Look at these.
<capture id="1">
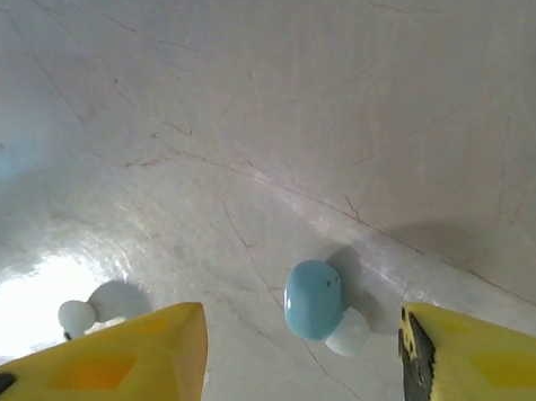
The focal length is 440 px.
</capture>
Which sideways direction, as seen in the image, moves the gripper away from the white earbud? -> right
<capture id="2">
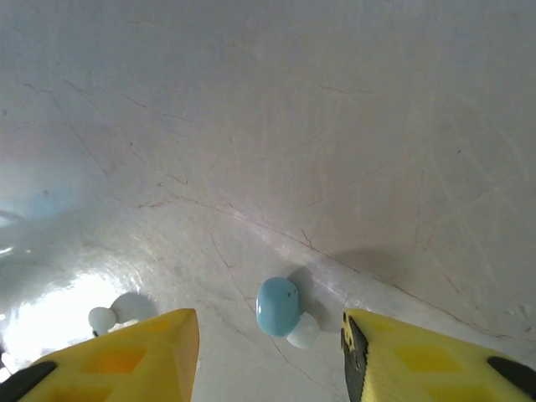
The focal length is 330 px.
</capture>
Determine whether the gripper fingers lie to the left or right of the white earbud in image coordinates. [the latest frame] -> right
